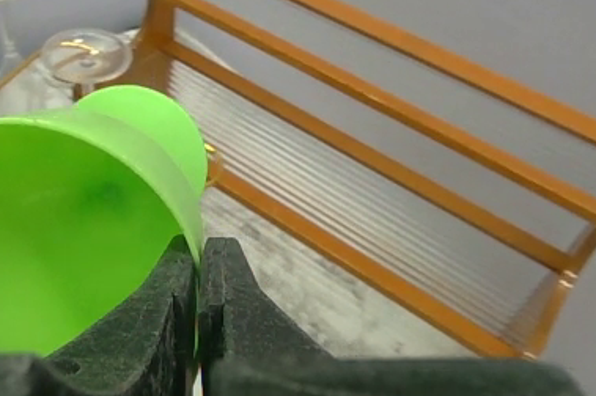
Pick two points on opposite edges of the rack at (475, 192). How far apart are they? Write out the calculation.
Physical size ≈ 20.1 cm
Opposite edges: (303, 241), (399, 29)
Size in pixels = √((399 − 303)² + (241 − 29)²) = 233 px
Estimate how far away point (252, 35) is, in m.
0.509
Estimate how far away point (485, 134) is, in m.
0.530
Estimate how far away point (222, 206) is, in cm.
76.4
